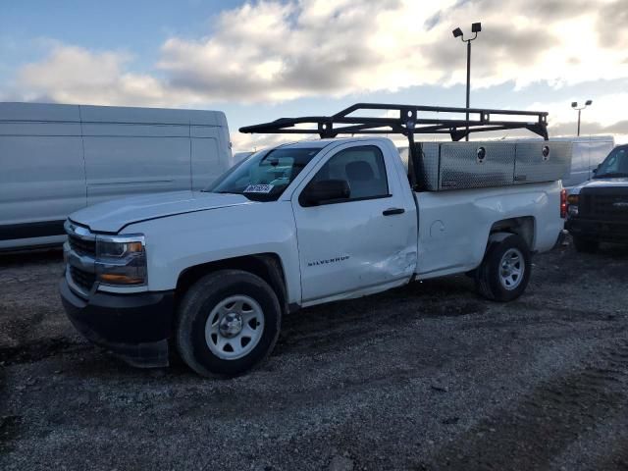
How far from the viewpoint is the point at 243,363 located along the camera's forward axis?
13.0 feet

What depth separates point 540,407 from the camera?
3.41m

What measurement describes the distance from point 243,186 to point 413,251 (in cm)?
179

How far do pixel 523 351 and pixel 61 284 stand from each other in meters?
4.03

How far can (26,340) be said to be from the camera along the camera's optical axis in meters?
4.82

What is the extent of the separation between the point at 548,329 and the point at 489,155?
1919 millimetres

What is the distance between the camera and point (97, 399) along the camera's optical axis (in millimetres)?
3631

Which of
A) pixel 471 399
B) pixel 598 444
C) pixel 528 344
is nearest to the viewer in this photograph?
pixel 598 444

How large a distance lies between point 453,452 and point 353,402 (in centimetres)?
81

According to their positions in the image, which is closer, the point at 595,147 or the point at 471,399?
the point at 471,399

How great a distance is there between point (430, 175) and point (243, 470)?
3364mm

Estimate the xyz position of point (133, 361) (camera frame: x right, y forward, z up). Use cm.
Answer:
(-132, 369, -92)

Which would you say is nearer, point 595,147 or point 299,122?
point 299,122

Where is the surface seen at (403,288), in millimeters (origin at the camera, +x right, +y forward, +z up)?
(1169, 6562, -696)

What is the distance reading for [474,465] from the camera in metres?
2.78

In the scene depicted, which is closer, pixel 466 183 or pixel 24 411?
pixel 24 411

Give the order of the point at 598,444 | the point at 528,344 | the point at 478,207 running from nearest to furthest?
1. the point at 598,444
2. the point at 528,344
3. the point at 478,207

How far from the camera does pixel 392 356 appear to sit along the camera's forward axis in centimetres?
434

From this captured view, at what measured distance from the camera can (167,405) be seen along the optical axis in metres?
3.53

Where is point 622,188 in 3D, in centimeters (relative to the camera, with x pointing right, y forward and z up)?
(500, 817, 76)

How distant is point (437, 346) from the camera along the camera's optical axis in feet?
15.0

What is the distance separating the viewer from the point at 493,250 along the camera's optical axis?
5.79 metres

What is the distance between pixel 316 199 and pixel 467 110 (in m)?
2.50
